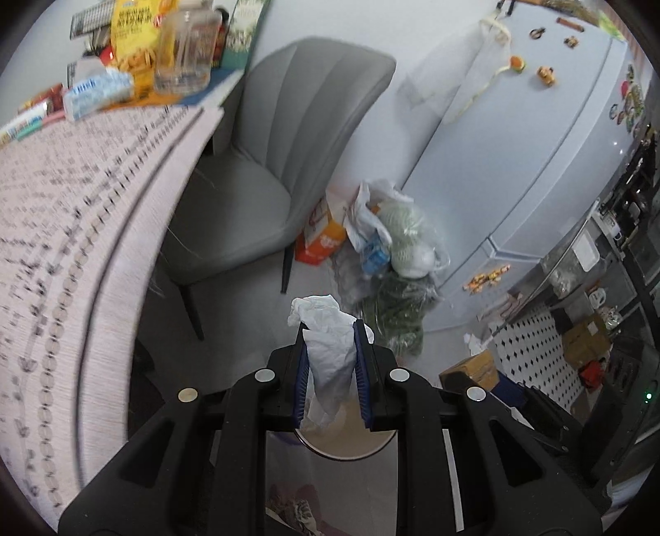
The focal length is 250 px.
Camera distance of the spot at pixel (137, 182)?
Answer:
approximately 7.1 inches
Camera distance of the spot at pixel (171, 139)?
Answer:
approximately 9.3 inches
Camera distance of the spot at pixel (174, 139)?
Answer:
approximately 9.4 inches
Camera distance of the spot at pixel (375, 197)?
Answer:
approximately 37.6 inches
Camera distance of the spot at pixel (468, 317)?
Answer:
approximately 43.5 inches
